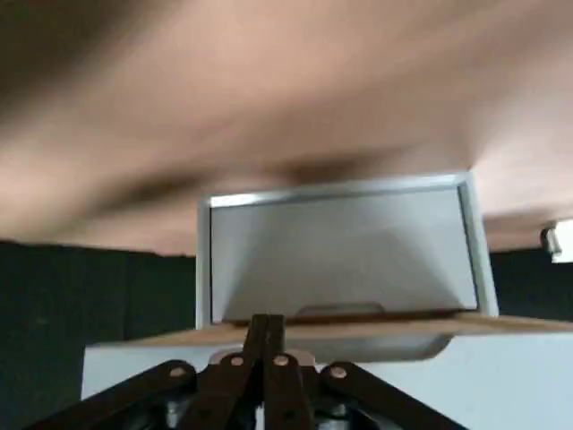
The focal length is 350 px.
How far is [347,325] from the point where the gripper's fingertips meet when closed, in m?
0.070

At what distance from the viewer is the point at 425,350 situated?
0.189m

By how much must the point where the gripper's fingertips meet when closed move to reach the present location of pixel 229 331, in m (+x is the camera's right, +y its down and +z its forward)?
(-0.043, 0.047, 0.146)

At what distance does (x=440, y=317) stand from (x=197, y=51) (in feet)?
1.198

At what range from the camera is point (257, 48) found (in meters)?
0.201

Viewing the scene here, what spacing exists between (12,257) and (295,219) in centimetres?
70.6

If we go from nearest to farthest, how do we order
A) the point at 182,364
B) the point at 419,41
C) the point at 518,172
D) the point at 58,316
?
1. the point at 182,364
2. the point at 419,41
3. the point at 518,172
4. the point at 58,316

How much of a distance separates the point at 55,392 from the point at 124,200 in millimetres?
624

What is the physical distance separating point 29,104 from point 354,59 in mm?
224

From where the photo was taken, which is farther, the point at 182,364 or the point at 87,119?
the point at 87,119

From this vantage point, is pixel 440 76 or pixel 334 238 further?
pixel 334 238

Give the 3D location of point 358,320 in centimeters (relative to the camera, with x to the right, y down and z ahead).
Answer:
(8.3, 11.9, 41.0)

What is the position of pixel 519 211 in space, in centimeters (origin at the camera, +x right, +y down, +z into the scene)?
(47.0, -1.7, 69.8)

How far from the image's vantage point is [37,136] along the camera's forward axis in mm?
284

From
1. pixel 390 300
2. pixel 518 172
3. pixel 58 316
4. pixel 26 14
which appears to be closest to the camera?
pixel 26 14

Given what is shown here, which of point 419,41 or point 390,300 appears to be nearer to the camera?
point 419,41

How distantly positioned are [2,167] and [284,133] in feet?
0.922

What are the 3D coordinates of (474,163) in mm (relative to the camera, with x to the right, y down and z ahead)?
(222, -67, 410)

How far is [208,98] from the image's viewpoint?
24.8 cm

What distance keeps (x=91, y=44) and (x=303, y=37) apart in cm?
11.7

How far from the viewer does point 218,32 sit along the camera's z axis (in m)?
0.188

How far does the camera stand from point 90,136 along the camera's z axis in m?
0.289

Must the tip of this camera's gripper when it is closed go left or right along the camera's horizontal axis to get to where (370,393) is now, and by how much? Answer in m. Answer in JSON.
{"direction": "right", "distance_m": 0.030}

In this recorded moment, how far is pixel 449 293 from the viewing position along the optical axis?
1.315 feet

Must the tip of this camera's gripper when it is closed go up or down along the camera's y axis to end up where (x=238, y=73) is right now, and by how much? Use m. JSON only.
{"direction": "up", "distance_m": 0.145}

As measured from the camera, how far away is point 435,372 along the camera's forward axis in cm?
18.4

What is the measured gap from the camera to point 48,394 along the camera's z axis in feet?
2.584
